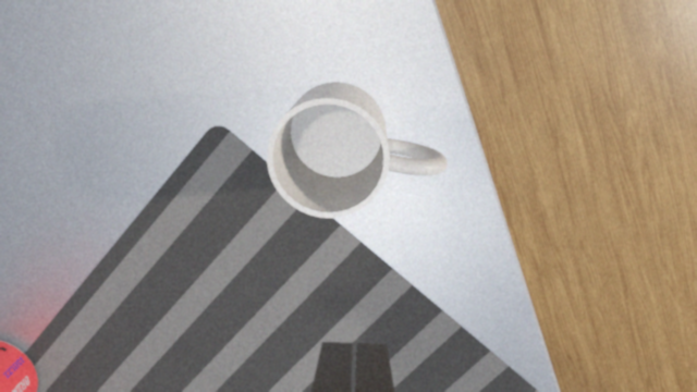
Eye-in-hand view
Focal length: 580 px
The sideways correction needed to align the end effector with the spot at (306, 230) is 0.04 metres left.
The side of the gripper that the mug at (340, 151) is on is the left.
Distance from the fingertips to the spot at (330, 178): 0.27 metres.
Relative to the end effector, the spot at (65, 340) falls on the left.
